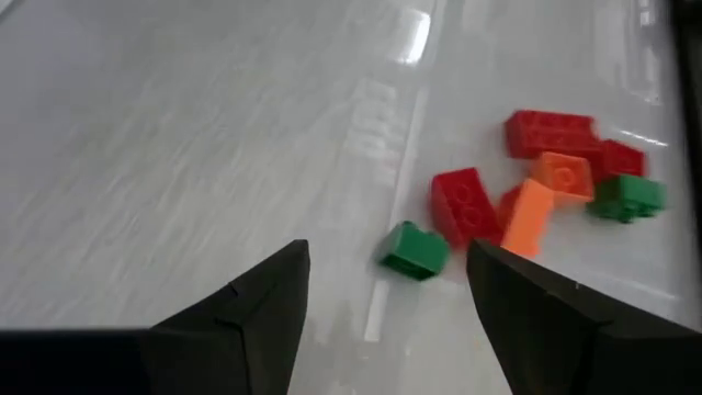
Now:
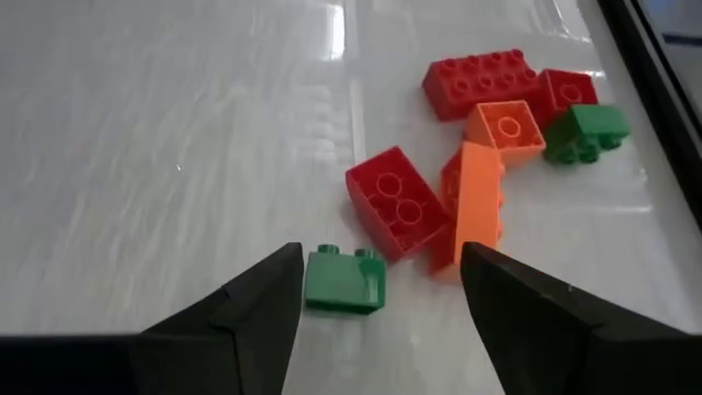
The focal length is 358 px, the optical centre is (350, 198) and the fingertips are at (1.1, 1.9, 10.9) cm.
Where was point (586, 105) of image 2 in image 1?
[634, 177]
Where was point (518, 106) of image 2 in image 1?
[577, 162]
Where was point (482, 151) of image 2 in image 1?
[539, 189]
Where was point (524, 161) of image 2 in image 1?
[571, 206]
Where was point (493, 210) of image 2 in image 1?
[536, 234]
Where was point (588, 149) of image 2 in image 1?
[625, 211]
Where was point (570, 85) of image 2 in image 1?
[626, 157]
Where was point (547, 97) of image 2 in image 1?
[604, 161]
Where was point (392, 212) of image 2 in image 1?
[459, 213]
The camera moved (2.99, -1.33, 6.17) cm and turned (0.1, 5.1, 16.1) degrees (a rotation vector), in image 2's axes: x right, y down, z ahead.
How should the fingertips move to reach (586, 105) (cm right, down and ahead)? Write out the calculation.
Match in image 1: (634, 177)
Lens distortion: small, but there's too little parallax to triangulate reliably
Estimated depth ≈ 20.4 cm
Right of the camera ≈ 13.6 cm
Down from the camera ≈ -5.4 cm
From the fingertips = (right, down, depth) - fingertips = (13.6, -5.4, 20.4) - (1.1, 1.9, 10.9) = (12.5, -7.3, 9.5) cm
Between the fingers? no
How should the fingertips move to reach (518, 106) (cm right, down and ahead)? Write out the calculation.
Match in image 1: (577, 162)
Lens distortion: small
With the camera's turn undone = (577, 162) rotated by (-0.1, -5.1, -16.1) degrees = (517, 110)
Parallax in y = 110 - 106 = 4 px, too small to triangulate
Estimated depth ≈ 20.6 cm
Right of the camera = (x - centre x) · depth / focal length = (518 - 350) · 20.6 / 358 = 9.7 cm
Down from the camera = (y - centre y) · depth / focal length = (106 - 198) · 20.6 / 358 = -5.3 cm
From the fingertips = (right, down, depth) - fingertips = (9.7, -5.3, 20.6) - (1.1, 1.9, 10.9) = (8.6, -7.2, 9.7) cm
Between the fingers? no
